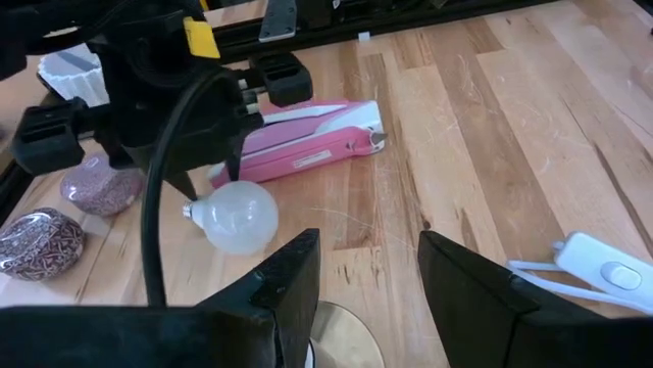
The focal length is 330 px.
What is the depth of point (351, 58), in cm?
41.8
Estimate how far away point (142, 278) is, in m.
0.283
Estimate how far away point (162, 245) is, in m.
0.300
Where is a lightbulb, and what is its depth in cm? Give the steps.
Pixel: (237, 214)
Edges: (213, 191), (265, 243)
Apparent span = √((265 − 213)² + (243 − 191)²) = 74 px
True span ≈ 5.7 cm
Depth = focal length × true span ÷ apparent span = 330 × 5.7 ÷ 74 = 25.4 cm
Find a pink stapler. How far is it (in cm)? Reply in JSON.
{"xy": [305, 148], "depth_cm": 29.7}
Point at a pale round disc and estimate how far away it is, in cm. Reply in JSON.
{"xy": [342, 342], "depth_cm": 22.2}
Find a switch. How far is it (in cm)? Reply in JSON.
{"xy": [612, 275], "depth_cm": 18.6}
